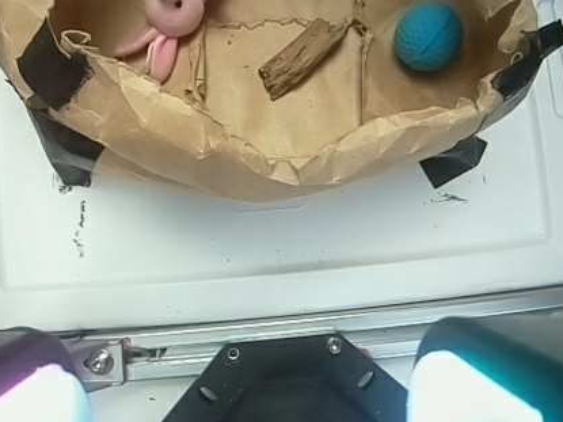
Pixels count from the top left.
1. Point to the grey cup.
No grey cup in view
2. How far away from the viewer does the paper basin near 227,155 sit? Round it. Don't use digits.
Sixteen centimetres
